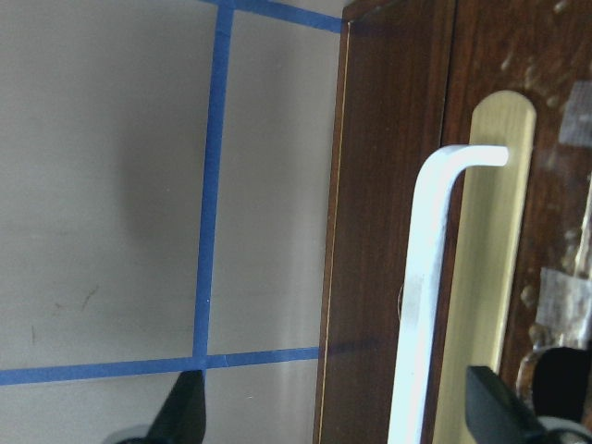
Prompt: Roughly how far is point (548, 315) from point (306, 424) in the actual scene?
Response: approx. 24.8 centimeters

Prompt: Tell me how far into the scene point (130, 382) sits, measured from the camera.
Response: approx. 28.7 centimeters

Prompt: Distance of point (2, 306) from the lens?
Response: approx. 25.0 centimeters

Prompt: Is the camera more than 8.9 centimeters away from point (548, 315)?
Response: yes

